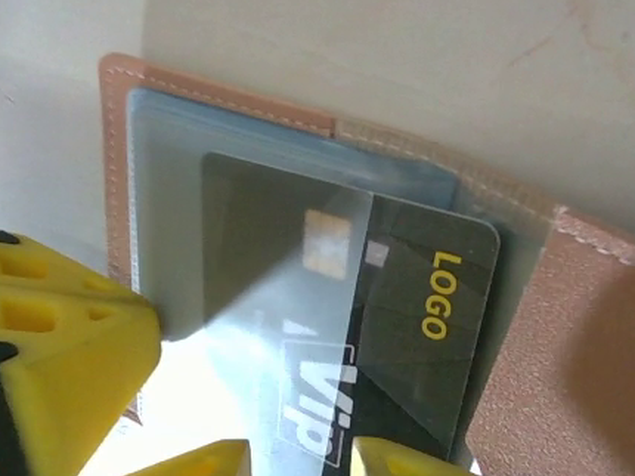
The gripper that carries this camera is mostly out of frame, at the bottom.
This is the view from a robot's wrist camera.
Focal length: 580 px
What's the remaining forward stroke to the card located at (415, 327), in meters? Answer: 0.013 m.
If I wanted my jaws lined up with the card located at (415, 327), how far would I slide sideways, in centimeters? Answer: 1.9 cm to the right.
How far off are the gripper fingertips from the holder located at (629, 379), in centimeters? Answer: 5.1 cm.
